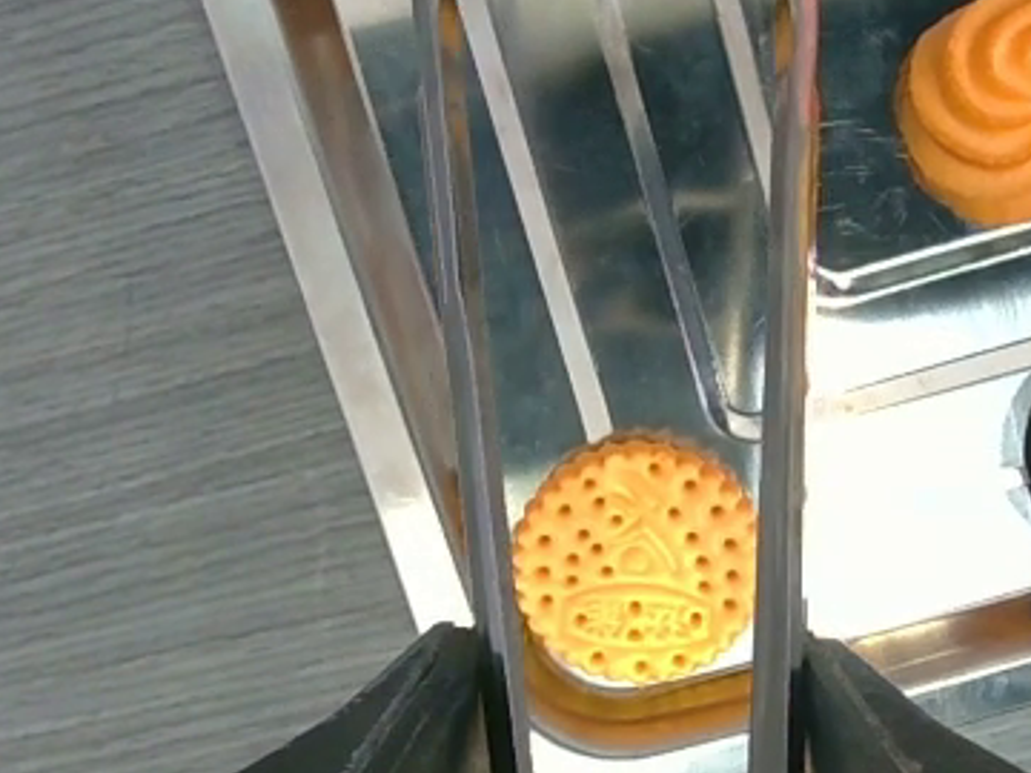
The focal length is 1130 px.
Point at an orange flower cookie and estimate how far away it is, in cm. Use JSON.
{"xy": [640, 531], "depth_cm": 20.7}
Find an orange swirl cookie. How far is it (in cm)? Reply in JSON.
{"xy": [1020, 93], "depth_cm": 18.9}
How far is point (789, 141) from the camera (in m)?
0.204
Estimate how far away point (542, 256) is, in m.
0.209
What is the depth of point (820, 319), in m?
0.211
